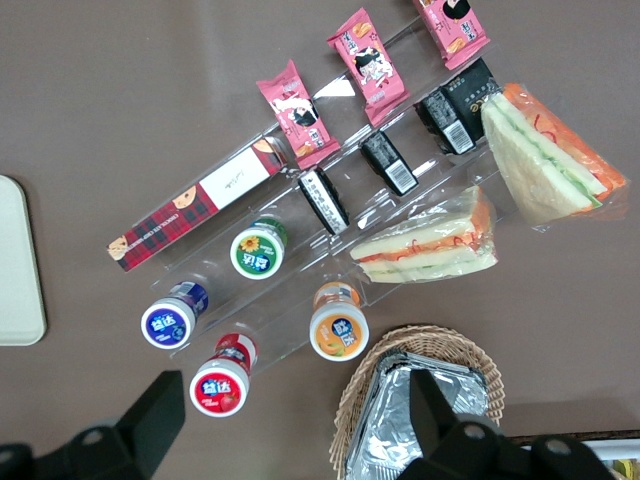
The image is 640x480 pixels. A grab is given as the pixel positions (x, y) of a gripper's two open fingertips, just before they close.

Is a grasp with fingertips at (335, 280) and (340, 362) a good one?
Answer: Yes

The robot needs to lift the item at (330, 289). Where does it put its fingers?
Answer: [[301, 325], [375, 319]]

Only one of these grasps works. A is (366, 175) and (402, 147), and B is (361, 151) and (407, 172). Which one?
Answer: A

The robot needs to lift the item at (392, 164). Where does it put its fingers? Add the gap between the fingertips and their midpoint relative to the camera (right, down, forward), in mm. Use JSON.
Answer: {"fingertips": [[367, 178], [404, 149]], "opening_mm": 52, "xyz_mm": [70, -88, 439]}

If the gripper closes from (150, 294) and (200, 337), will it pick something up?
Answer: Yes

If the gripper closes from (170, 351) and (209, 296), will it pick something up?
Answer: Yes

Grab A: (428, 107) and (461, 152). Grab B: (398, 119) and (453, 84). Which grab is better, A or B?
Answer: B

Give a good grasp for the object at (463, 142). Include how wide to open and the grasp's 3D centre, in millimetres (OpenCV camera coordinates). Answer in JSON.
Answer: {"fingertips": [[423, 140], [461, 112]], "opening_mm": 51, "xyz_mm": [132, -128, 430]}

